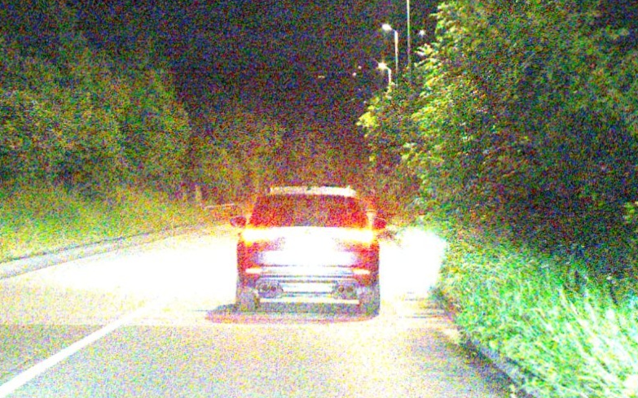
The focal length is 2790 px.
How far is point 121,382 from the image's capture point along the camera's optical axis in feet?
71.5

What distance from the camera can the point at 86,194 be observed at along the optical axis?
7128 centimetres

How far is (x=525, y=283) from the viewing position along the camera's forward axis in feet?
79.4

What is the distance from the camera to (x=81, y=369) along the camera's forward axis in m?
23.6

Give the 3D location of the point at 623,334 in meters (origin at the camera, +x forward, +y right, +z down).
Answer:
(15.75, 1.71, 0.76)

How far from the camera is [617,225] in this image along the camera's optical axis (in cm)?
2080

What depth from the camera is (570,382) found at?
18.9 meters

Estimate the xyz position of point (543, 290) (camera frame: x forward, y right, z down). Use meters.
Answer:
(22.86, 1.82, 0.75)

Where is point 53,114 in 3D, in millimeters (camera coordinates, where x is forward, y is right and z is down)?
(64554, -6152, -1948)

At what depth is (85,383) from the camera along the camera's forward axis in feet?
71.2

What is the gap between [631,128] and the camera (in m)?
19.0

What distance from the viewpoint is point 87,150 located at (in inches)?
2738
